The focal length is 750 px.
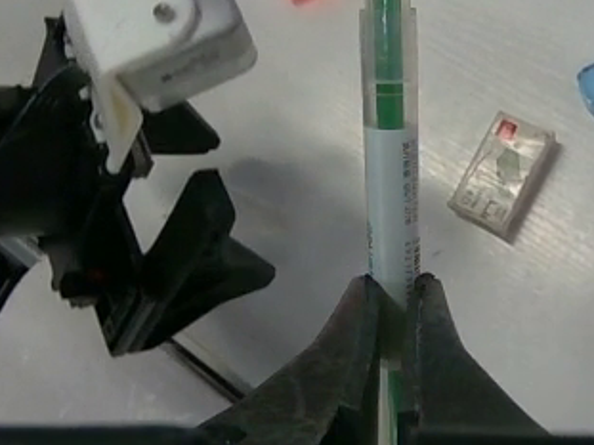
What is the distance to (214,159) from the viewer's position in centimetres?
43.5

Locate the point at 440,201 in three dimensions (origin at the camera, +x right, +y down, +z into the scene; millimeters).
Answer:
(72, -10, 372)

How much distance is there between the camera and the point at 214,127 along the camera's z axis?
43.9 centimetres

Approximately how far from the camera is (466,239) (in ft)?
1.19

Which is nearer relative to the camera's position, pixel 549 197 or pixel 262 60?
pixel 549 197

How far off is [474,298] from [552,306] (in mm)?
38

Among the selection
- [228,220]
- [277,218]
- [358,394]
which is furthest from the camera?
[277,218]

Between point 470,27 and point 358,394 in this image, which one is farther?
point 470,27

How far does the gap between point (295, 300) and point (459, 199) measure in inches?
4.05

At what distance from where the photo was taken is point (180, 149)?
402 millimetres

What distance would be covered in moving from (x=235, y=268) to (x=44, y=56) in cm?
11.3

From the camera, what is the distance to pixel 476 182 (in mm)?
350

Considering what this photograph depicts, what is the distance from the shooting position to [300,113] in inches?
16.40

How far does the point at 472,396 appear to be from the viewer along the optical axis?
8.5cm

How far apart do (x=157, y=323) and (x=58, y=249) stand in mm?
49

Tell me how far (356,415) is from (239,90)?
0.37 meters

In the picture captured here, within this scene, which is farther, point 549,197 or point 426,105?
point 426,105

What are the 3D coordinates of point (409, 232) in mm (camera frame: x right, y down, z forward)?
(21, 2, 141)

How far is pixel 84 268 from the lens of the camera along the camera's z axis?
1.025 ft

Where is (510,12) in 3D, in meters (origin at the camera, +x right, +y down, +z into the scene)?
(0.110, -0.109, 0.375)

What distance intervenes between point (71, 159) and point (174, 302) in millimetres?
73

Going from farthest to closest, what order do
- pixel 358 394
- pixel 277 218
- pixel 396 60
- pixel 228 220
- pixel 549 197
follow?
pixel 277 218 > pixel 549 197 > pixel 228 220 > pixel 396 60 > pixel 358 394

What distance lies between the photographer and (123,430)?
36 millimetres
